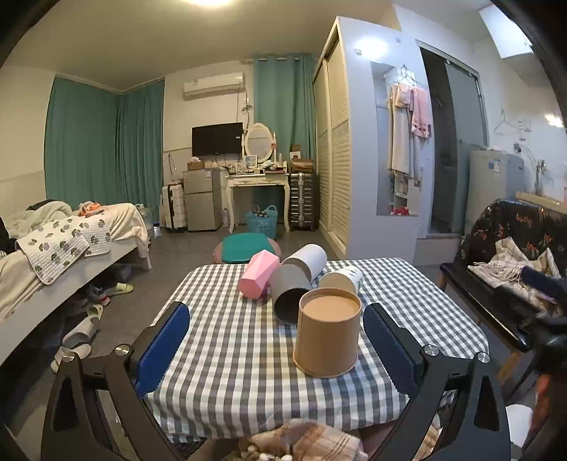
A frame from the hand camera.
Query: Point to the checked table. Write "NOT_FOUND" for anything that's not in the picture.
Result: (230,340)
Query: distance camera the white printed cup
Use a full sentence. Write "NOT_FOUND" for anything that's not in the picture.
Result: The white printed cup lies at roughly 13.6 in from the camera.
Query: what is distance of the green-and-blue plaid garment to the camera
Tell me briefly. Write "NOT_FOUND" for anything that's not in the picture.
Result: NOT_FOUND
Query: Locate a pink cup with one point. Write "NOT_FOUND" for anything that's not in the picture.
Result: (259,273)
Query: Give the pixel coordinates of the green cushion. Write "NOT_FOUND" for anything that's not in the picture.
Result: (245,245)
Query: Camera distance of the point at (87,236)? Use a full sentence.
Result: The z-distance from the camera to the point at (87,236) is 36.3 in.
